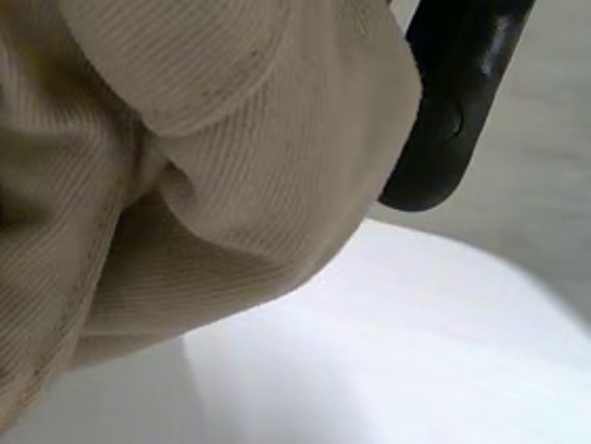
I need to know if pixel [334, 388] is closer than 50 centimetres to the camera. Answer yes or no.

yes

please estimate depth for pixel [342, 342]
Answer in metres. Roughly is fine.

It's 0.31 metres away.

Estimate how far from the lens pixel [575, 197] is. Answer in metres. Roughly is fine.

I'd say 0.54 metres.

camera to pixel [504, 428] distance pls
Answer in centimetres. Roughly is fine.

Roughly 28 centimetres.

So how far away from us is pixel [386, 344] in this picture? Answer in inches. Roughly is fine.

Roughly 13 inches from the viewpoint.

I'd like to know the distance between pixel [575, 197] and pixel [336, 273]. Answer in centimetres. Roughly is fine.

Best guess: 21 centimetres.

